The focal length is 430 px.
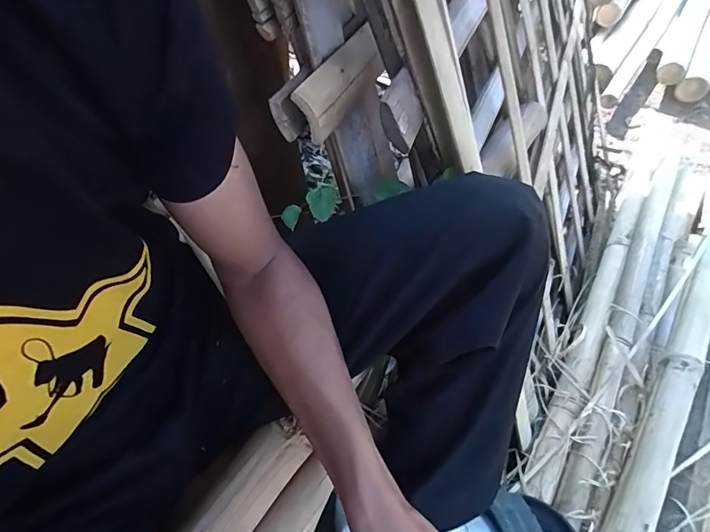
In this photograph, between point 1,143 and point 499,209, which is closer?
point 1,143

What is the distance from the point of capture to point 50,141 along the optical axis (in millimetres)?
177

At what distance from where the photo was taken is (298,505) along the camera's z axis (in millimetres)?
414

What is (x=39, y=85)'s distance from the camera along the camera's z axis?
0.551 ft

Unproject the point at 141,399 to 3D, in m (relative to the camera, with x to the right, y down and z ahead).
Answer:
(-0.185, 0.116, 0.369)

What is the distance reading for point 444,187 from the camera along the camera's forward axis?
1.262ft

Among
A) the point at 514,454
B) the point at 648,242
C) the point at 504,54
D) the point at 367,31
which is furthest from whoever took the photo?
the point at 648,242

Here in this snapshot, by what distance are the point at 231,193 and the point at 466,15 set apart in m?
0.41

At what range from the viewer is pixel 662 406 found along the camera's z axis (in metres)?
0.66

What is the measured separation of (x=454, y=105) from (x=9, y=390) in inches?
15.31

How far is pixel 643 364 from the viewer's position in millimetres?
739

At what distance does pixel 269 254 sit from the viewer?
1.120ft

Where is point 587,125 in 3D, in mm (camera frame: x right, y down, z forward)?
(530, -321, 1022)

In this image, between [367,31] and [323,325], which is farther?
[367,31]

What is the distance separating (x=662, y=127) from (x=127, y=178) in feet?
5.38

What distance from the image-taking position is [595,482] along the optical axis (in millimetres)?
618

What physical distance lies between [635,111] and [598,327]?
1.00 meters

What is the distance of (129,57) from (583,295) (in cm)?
97.3

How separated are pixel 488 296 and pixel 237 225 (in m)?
0.20

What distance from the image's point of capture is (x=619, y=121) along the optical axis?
4.614 feet

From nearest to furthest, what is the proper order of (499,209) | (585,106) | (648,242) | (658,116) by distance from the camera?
(499,209), (648,242), (585,106), (658,116)

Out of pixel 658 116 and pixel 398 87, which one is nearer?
pixel 398 87

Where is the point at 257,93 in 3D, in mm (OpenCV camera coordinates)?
(-124, -217, 545)
